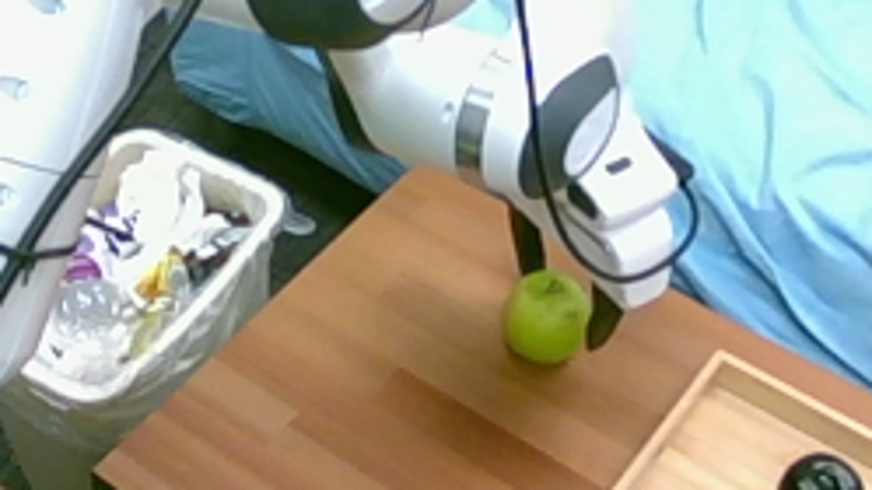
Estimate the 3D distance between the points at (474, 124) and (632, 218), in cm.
16.6
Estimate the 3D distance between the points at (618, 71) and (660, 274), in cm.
17.5
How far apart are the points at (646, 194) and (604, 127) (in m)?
0.084
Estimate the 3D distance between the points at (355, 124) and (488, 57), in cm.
9.9
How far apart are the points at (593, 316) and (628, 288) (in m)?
0.094
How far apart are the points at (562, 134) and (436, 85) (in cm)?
8.7
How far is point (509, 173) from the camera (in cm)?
87.5
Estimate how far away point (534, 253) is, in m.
1.137
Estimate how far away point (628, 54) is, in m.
0.934
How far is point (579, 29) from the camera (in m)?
0.878
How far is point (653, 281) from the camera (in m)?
0.990
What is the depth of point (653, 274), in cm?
98.6
